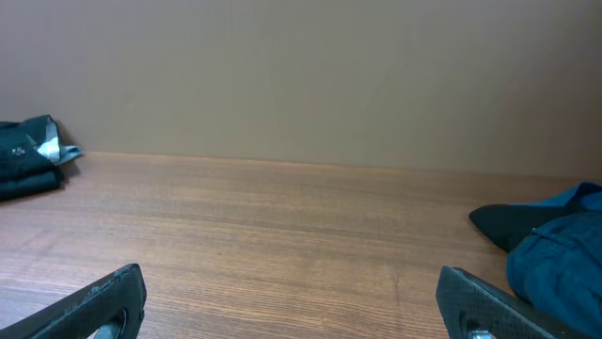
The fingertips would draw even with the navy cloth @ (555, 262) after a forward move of 16.3 centimeters.
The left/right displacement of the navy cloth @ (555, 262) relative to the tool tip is 25.2 centimeters right.
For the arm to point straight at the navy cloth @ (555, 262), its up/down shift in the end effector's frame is 13.6 centimeters down.
